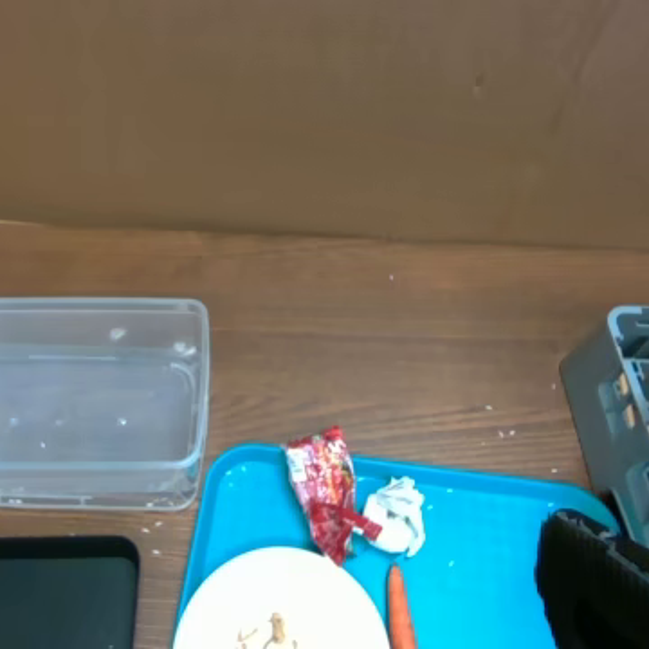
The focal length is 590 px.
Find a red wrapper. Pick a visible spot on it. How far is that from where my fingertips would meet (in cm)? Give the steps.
Where the fingertips would meet: at (256, 534), depth: about 9.5 cm
Red wrapper: at (321, 471), depth: about 58.5 cm
Ahead = object depth - fingertip depth = 58.5 - 9.5 = 49.0 cm
Right of the fingertips: about 6.0 cm
Down from the fingertips: about 11.1 cm
Distance = sqrt(ahead^2 + right^2 + down^2) = sqrt(49.0^2 + 6.0^2 + 11.1^2) = 50.6 cm
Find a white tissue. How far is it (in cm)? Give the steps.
Position in the image: (393, 505)
Edges: (391, 480), (395, 552)
Apparent size = sqrt((395 - 391)^2 + (552 - 480)^2) = 72 px
Real size: about 6.7 cm
Depth = focal length * real size / apparent size = 590 * 6.7 / 72 = 54.9 cm
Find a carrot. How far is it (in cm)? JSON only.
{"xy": [397, 610], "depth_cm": 52.4}
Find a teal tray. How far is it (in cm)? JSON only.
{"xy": [478, 610], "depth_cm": 53.6}
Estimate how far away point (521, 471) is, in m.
0.619
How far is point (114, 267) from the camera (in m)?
0.780
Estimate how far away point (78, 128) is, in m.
0.704
